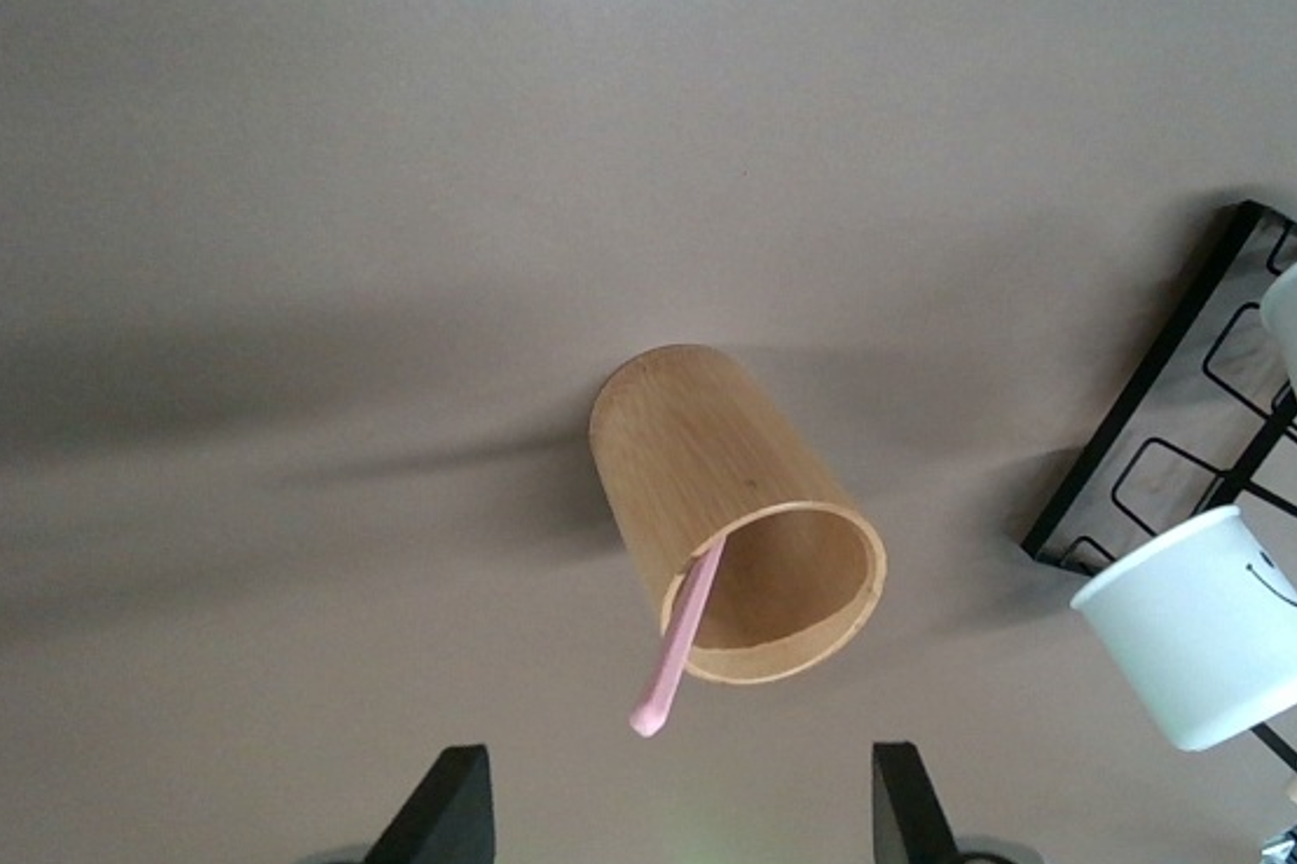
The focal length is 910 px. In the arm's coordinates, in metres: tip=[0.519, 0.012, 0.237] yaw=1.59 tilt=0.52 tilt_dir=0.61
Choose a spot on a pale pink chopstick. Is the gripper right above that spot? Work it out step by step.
Pale pink chopstick: pixel (647, 720)
Going straight down, the gripper lands at: (523, 303)
Offset right in the image ≈ 0.000 m
Offset up in the image ≈ -0.030 m
Image right, in the arm's axes = (cos(yaw), sin(yaw)) = (cos(1.59), sin(1.59)) = (-0.019, 1.000)
Image up, in the arm's axes = (-sin(yaw), cos(yaw)) = (-1.000, -0.019)
Move = offset right × image right + offset up × image up = 0.000 × (-0.019, 1.000) + (-0.030) × (-1.000, -0.019) = (0.030, 0.001) m
New position = tip + move = (0.519, 0.012) + (0.030, 0.001) = (0.549, 0.013) m
Length of the move = √(0.030² + 0.001²) = 0.030 m
Lined up (within 0.02 m)? 0.030 ≥ 0.02, so no
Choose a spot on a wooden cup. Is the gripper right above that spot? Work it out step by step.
Wooden cup: pixel (698, 457)
Going straight down, the gripper lands at: (523, 303)
Offset right in the image ≈ 0.046 m
Offset up in the image ≈ -0.032 m
Image right, in the arm's axes = (cos(yaw), sin(yaw)) = (cos(1.59), sin(1.59)) = (-0.019, 1.000)
Image up, in the arm's axes = (-sin(yaw), cos(yaw)) = (-1.000, -0.019)
Move = offset right × image right + offset up × image up = 0.046 × (-0.019, 1.000) + (-0.032) × (-1.000, -0.019) = (0.031, 0.047) m
New position = tip + move = (0.519, 0.012) + (0.031, 0.047) = (0.550, 0.059) m
Length of the move = √(0.031² + 0.047²) = 0.056 m
Lined up (within 0.02 m)? 0.056 ≥ 0.02, so no
